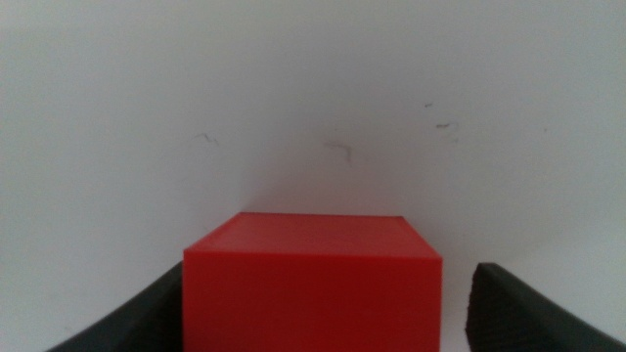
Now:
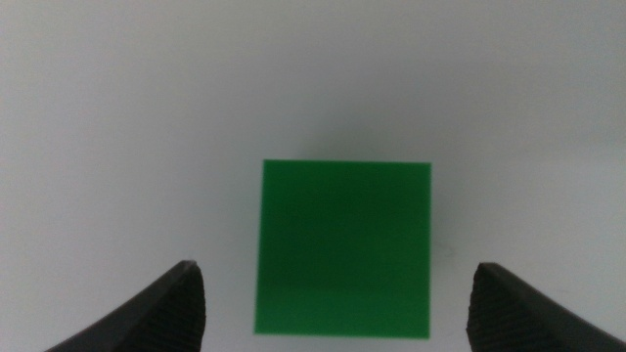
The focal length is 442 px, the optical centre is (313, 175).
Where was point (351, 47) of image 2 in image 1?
out of view
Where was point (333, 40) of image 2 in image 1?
out of view
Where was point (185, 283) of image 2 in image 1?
on the gripper
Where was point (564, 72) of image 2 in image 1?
[70, 43]
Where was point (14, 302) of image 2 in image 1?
out of view
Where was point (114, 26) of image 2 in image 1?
out of view
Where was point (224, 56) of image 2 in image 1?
out of view
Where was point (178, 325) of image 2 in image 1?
on the gripper
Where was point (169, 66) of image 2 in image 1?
out of view
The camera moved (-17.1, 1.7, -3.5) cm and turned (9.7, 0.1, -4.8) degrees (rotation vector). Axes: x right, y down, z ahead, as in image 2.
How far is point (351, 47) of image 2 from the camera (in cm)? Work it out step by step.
In image 1: out of view, so can't triangulate
Depth: about 17.8 cm
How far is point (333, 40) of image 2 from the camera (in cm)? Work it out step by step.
In image 1: out of view, so can't triangulate
Depth: about 17.8 cm
